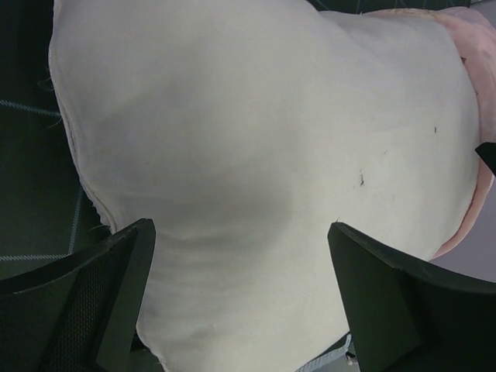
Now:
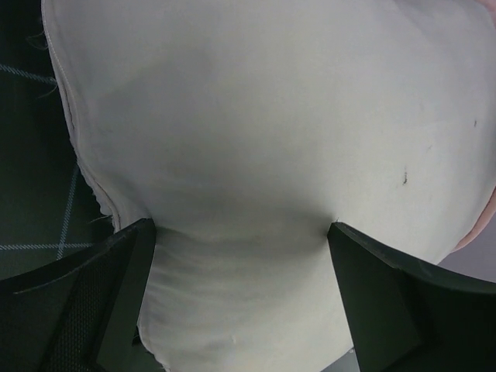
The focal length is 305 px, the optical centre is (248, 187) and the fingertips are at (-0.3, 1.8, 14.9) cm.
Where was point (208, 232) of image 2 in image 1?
[185, 232]
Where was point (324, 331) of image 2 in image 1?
[300, 322]
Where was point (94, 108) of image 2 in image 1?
[90, 134]
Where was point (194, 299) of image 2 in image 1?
[179, 291]
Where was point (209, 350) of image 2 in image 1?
[195, 339]
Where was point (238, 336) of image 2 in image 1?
[218, 324]
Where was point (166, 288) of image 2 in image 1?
[156, 283]
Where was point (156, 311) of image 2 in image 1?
[148, 305]
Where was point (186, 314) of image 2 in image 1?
[173, 305]
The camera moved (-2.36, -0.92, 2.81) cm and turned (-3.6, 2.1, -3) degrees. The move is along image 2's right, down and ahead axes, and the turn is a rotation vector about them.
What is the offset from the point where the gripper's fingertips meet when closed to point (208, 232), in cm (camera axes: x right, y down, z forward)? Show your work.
In image 1: (185, 232)
Lens distortion: small
Without the rotation = (185, 232) rotated by (3.6, -2.1, 3) degrees = (172, 209)
Shift in x = 172 - 208 = -36 px
Pixels from centre = 172 - 248 = -76 px
Depth = (focal length × move right - pixels from centre × move ahead) / shift = (305 × (-2.36) - (-76) × 2.81) / (-36) = (-719.8 - (-213.56)) / (-36) = -506.24 / (-36) = 14.1 cm
Right of the camera = (x - centre x) × depth / focal length = (208 - 248) × 14.1 / 305 = -1.8 cm
Down from the camera = (y - centre y) × depth / focal length = (232 - 187) × 14.1 / 305 = 2.1 cm
Offset = (right, down, depth) - fingertips = (-1.8, 2.1, 14.1) - (-0.3, 1.8, 14.9) = (-1.5, 0.3, -0.8) cm
If I closed now, would that point be between the fingertips? yes
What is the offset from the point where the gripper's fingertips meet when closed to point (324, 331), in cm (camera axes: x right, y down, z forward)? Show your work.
In image 1: (300, 322)
Lens distortion: small
Without the rotation = (300, 322) rotated by (3.6, -2.1, 3) degrees = (281, 301)
Shift in x = 281 - 324 = -43 px
Pixels from centre = 281 - 248 = 33 px
Depth = (focal length × move right - pixels from centre × move ahead) / shift = (305 × (-2.36) - 33 × 2.81) / (-43) = (-719.8 - 92.73) / (-43) = -812.53 / (-43) = 18.9 cm
Right of the camera = (x - centre x) × depth / focal length = (324 - 248) × 18.9 / 305 = 4.7 cm
Down from the camera = (y - centre y) × depth / focal length = (331 - 187) × 18.9 / 305 = 8.9 cm
Offset = (right, down, depth) - fingertips = (4.7, 8.9, 18.9) - (-0.3, 1.8, 14.9) = (5.0, 7.1, 4.0) cm
If I closed now, would that point be between the fingertips? no
